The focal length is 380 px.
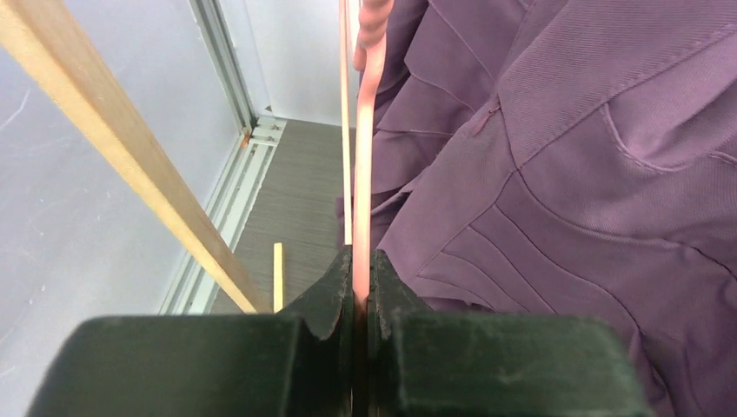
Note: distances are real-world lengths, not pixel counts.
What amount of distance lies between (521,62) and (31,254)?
445 millimetres

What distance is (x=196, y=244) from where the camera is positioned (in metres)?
0.236

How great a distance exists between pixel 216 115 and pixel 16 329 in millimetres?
408

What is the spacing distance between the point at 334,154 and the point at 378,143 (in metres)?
0.358

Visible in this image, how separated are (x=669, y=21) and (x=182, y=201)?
223 mm

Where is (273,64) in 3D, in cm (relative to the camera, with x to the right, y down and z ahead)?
(-16.2, -25.0, 64.0)

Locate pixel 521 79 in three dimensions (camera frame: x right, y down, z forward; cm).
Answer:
(6.1, -5.3, 14.9)

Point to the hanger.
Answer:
(363, 174)

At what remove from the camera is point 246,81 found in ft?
2.197

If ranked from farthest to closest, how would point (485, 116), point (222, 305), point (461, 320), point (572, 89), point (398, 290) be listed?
point (222, 305) > point (485, 116) > point (572, 89) > point (398, 290) > point (461, 320)

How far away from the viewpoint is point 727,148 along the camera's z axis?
0.344 ft

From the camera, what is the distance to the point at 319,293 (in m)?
0.098

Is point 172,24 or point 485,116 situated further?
point 172,24

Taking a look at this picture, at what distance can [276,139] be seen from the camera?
0.713 metres

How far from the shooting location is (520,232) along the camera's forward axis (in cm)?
18.4

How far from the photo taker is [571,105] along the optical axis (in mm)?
130

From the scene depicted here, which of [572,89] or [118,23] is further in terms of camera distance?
[118,23]

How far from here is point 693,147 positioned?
0.358ft
